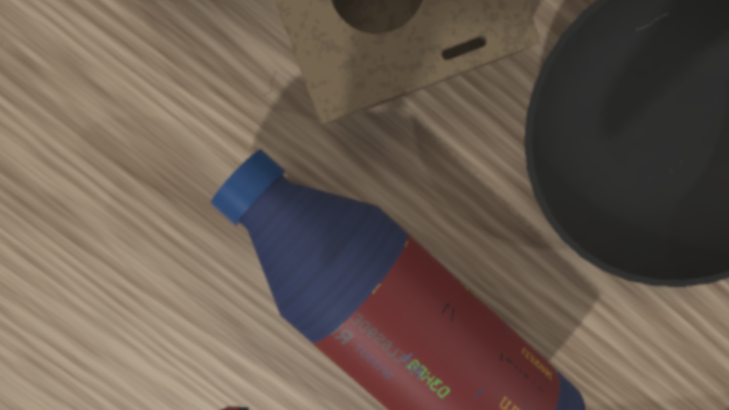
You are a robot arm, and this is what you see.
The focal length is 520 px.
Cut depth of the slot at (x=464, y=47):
6 mm
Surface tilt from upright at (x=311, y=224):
51°
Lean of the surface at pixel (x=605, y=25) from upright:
44°
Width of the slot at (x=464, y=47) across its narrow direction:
4 mm
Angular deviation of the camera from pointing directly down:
10°
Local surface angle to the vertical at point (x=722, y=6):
47°
